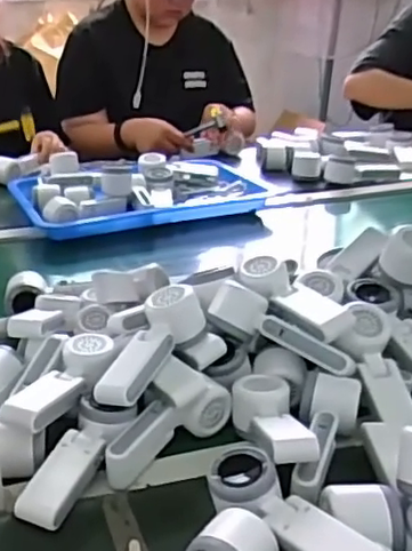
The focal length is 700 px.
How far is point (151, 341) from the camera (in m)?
0.688
